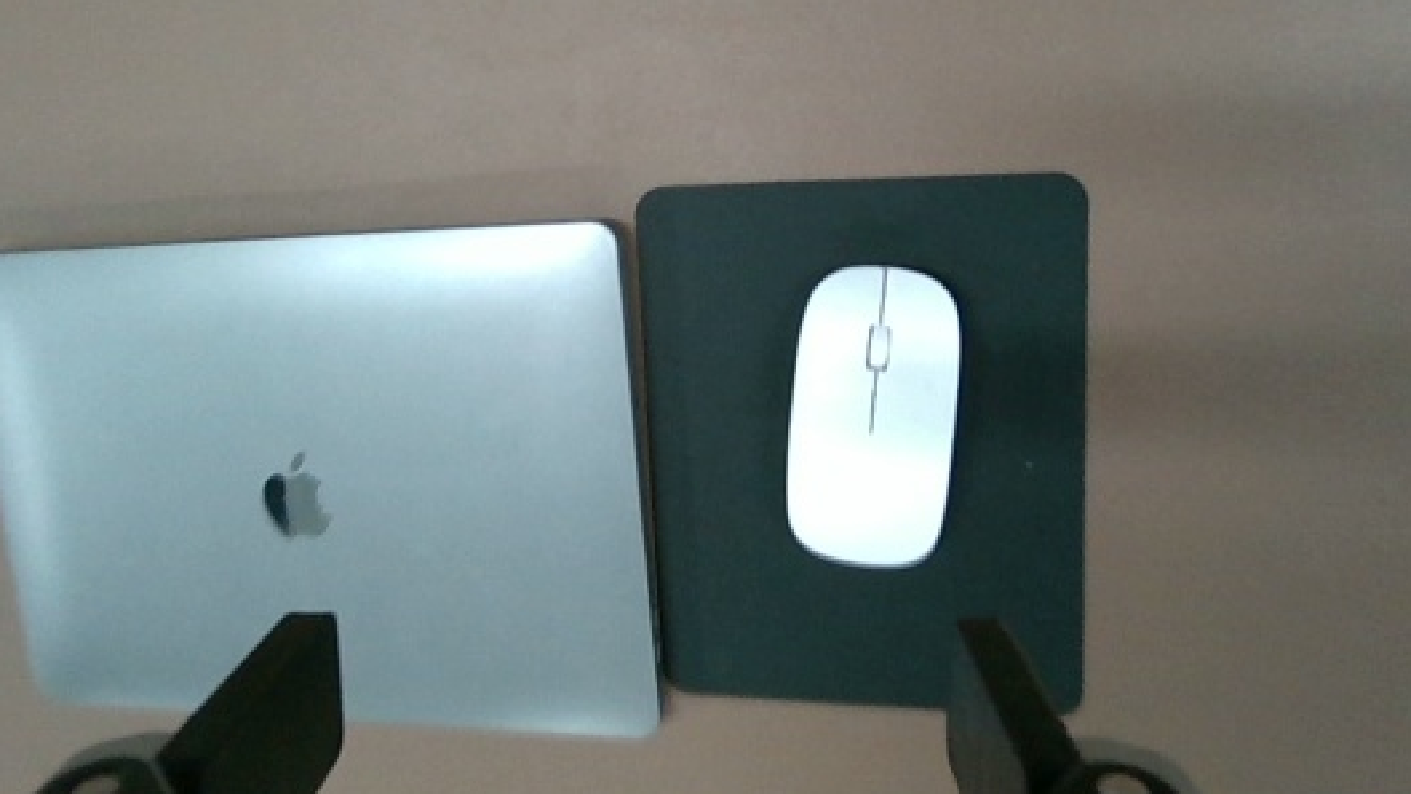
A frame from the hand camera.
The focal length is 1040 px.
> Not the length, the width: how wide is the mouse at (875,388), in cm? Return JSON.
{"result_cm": 5.8}
